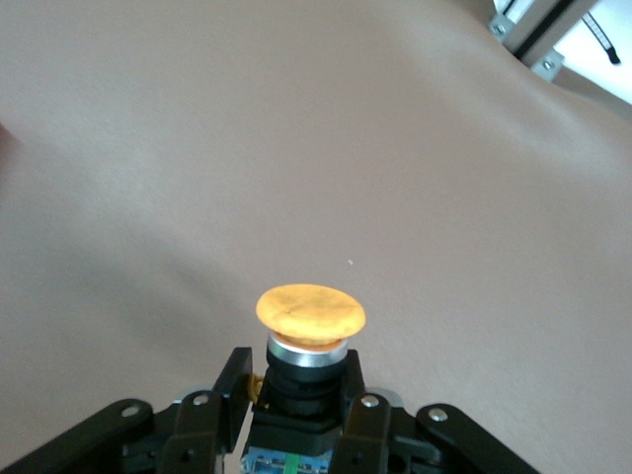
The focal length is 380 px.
Point to the round orange cap.

(x=310, y=310)

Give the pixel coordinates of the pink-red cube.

not visible

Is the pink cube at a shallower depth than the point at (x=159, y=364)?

not found

